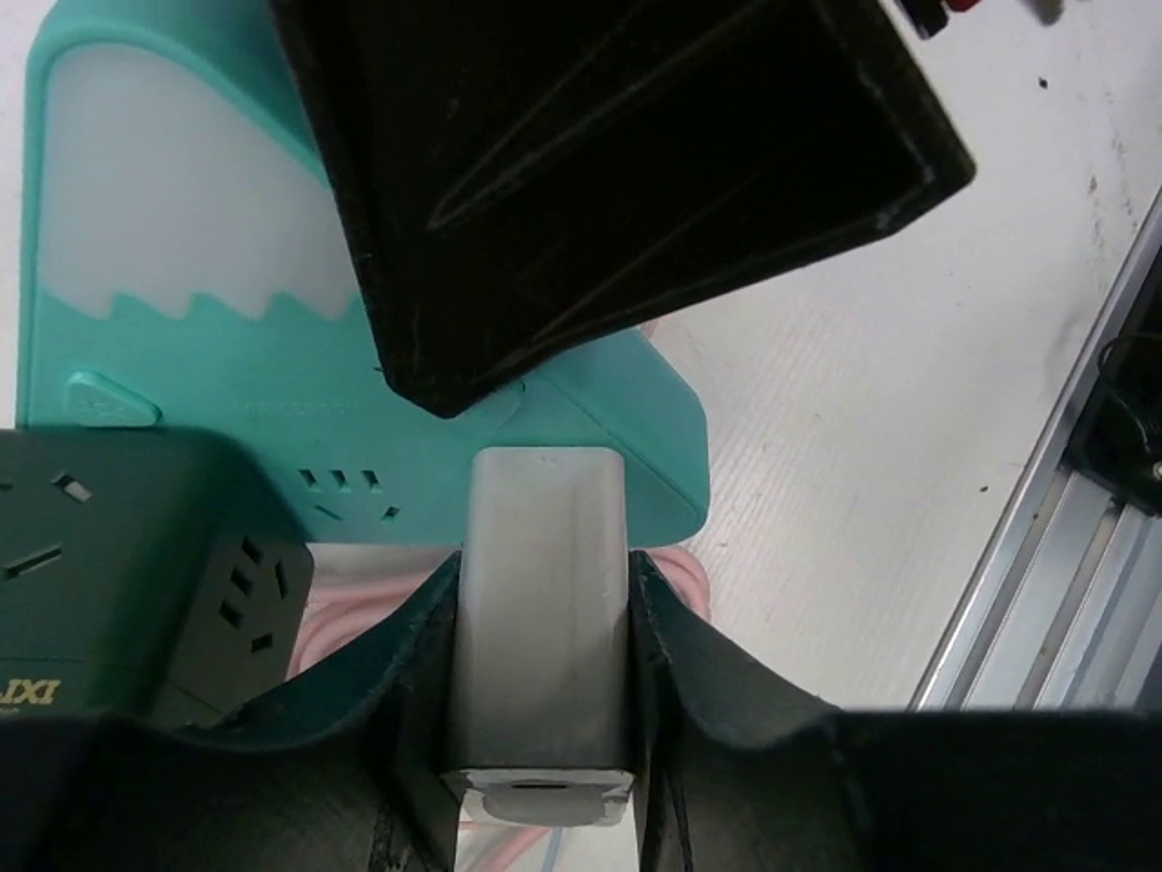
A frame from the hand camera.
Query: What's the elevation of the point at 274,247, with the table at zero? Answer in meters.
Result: ~0.205 metres.
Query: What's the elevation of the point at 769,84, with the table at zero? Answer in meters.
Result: ~0.244 metres.
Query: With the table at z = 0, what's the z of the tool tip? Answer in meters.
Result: ~0.151 metres.
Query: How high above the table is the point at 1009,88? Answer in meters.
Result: ~0.000 metres.
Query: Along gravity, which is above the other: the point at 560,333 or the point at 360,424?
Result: The point at 560,333.
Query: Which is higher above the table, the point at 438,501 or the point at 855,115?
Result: The point at 855,115.
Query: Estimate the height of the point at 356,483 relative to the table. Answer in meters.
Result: ~0.159 metres.
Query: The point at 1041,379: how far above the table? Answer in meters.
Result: ~0.000 metres.
